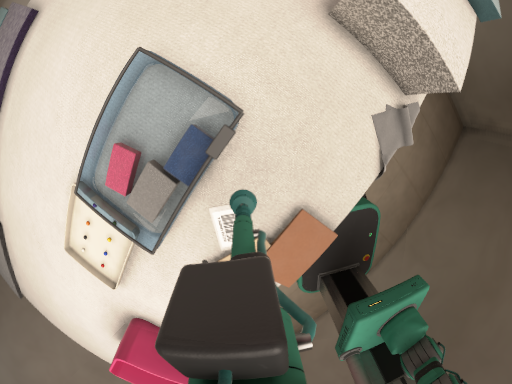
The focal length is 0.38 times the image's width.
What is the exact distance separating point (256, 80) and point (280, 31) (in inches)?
3.99

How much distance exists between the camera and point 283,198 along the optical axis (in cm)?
32.9

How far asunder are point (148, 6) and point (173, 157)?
0.305 meters

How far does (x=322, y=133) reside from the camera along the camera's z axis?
0.298 m

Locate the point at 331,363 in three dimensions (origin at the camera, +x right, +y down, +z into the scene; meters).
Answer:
(0.601, 1.365, 1.035)

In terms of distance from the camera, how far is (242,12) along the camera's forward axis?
0.733 feet

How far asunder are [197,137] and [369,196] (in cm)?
122.3

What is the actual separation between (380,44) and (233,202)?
35.2 centimetres

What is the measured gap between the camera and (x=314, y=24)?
235 mm

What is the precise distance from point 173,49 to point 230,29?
0.098m

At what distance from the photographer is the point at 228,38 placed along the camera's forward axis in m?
0.239

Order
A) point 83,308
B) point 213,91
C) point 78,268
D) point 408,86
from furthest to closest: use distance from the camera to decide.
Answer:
point 83,308 → point 78,268 → point 408,86 → point 213,91

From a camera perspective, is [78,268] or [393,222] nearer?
[78,268]

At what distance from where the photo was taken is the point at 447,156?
1.094 meters

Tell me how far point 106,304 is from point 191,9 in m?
0.774

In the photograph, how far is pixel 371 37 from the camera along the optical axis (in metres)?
0.213

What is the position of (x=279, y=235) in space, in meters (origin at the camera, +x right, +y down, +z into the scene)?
(0.042, 0.078, 0.341)

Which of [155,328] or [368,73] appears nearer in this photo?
[368,73]

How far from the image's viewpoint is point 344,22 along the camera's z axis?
22.2 cm

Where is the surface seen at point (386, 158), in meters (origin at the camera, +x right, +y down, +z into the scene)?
(0.252, -0.065, 0.314)

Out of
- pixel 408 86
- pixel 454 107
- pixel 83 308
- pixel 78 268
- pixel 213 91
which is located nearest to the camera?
pixel 213 91

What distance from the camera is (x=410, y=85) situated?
24.1 cm

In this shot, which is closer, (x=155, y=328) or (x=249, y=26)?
(x=249, y=26)
